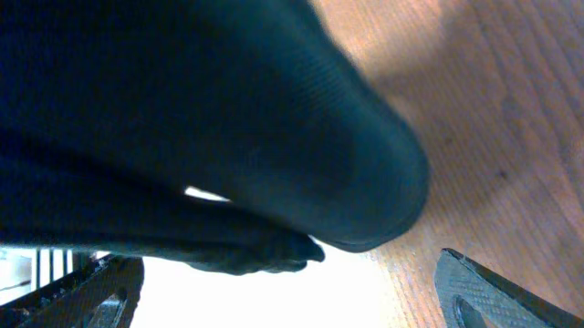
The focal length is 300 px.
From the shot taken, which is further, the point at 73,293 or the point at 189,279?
the point at 189,279

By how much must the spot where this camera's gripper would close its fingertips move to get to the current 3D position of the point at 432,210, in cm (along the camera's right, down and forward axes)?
(9.7, -0.2, 10.5)

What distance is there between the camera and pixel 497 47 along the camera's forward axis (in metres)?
0.209

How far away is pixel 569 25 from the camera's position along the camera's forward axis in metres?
0.196

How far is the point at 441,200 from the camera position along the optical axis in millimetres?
199

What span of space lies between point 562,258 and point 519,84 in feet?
0.368

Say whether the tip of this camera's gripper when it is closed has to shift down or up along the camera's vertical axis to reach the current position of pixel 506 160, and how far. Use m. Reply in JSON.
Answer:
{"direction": "up", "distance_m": 0.036}

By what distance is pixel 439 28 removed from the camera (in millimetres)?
228

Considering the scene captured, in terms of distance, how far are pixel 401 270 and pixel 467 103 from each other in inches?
4.93

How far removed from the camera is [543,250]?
6.81 inches

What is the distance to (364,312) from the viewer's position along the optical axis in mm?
200

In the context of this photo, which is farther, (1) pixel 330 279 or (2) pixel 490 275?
(1) pixel 330 279

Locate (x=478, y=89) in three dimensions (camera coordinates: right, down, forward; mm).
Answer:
(133, -51, 207)

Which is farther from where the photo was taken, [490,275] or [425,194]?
[425,194]

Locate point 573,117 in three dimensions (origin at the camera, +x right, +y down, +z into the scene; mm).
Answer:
(177, -28, 183)

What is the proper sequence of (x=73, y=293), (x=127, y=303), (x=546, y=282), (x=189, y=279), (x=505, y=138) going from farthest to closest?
1. (x=189, y=279)
2. (x=505, y=138)
3. (x=546, y=282)
4. (x=127, y=303)
5. (x=73, y=293)

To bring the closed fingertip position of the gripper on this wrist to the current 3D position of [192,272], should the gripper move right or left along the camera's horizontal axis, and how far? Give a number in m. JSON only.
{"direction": "left", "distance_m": 0.085}

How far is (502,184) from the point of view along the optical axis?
18.8 cm

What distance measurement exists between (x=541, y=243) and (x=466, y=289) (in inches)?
5.53

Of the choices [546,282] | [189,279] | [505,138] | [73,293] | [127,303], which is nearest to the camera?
[73,293]

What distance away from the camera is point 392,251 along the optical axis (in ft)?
0.666

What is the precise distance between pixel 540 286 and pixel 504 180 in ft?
0.208

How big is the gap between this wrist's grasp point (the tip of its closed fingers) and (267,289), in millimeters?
149

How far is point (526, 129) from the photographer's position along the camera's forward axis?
0.191m

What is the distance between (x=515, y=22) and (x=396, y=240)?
6.95 inches

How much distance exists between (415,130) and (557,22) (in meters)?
0.116

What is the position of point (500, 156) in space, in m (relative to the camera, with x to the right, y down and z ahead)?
(0.138, -0.004, 0.192)
